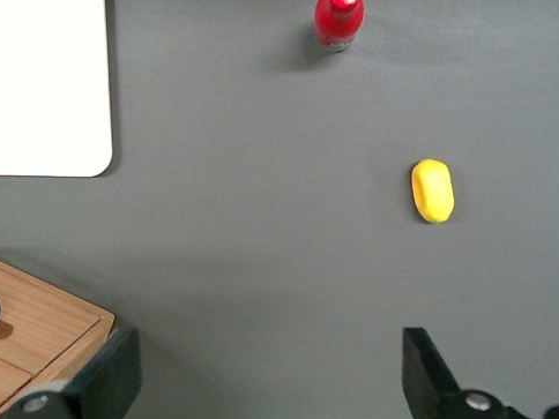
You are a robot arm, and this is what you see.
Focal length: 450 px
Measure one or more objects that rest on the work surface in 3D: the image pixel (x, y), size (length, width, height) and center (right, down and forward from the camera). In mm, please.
1. yellow block: [431, 181]; [77, 45, 44]; [192, -23, 561] mm

